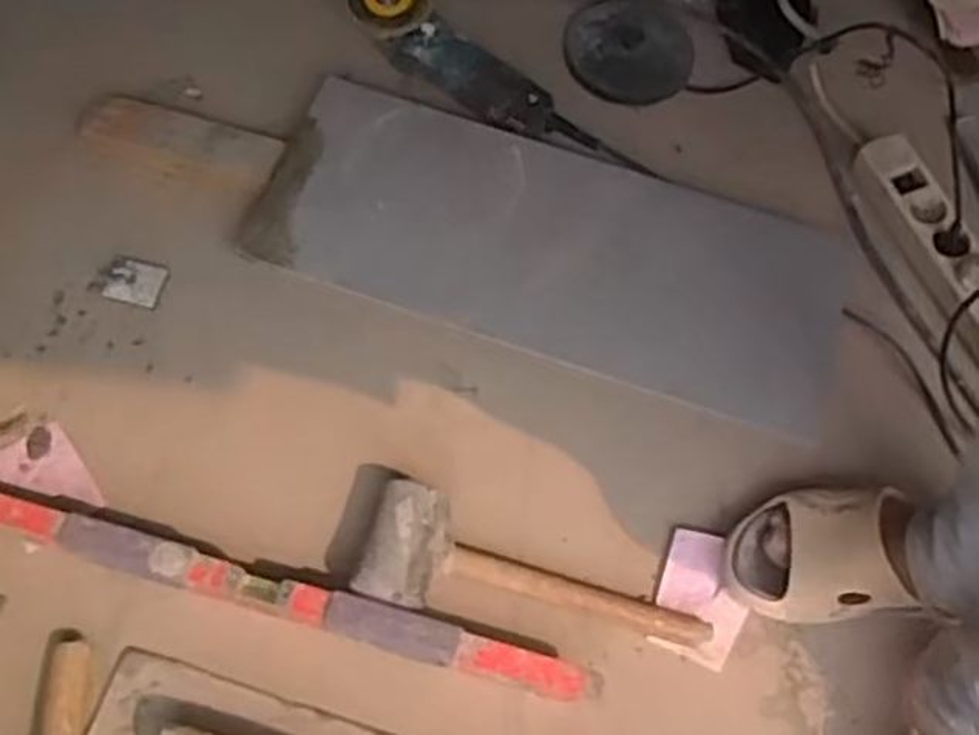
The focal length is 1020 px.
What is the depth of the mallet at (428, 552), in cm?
90.1
